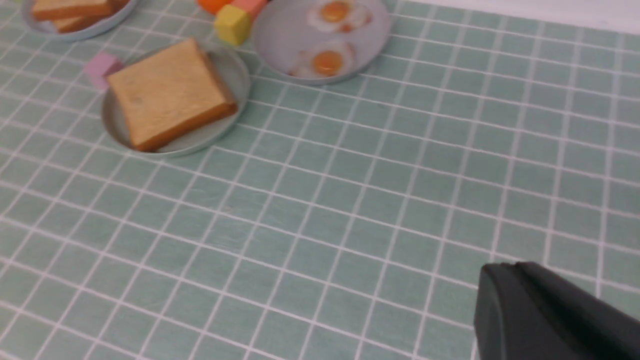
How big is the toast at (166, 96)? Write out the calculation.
Actual size ~ 12.0 cm
Edges: (124, 116), (217, 72)
Apparent size = sqrt((217 - 124)**2 + (116 - 72)**2) = 103 px
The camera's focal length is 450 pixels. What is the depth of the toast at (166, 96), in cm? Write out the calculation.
Distance = focal length * actual size / apparent size = 450 * 12.0 / 103 = 52.4 cm
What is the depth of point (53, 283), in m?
0.474
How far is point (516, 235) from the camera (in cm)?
45.2
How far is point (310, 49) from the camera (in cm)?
61.1
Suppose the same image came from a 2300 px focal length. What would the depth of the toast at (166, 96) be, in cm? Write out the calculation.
Distance = focal length * actual size / apparent size = 2300 * 12.0 / 103 = 268.0 cm
